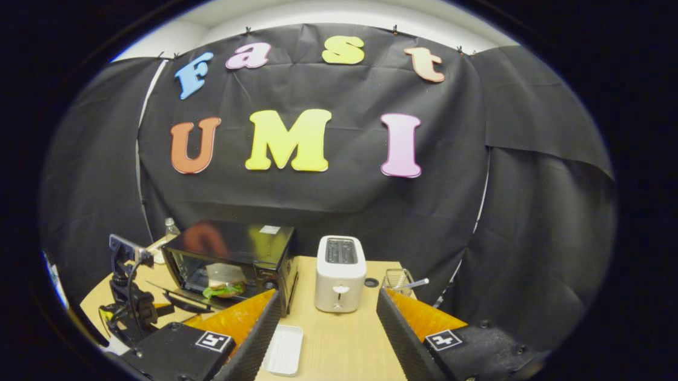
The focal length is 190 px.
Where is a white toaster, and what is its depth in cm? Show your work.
Location: (342, 268)
Opposite edges: (316, 273), (365, 275)
Size in pixels = sqrt((365 - 316)^2 + (275 - 273)^2) = 49 px
Actual size: about 11.7 cm
Depth = focal length * actual size / size in pixels = 190 * 11.7 / 49 = 45.4 cm
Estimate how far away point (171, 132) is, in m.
0.715
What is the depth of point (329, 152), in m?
0.732
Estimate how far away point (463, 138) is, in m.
0.641
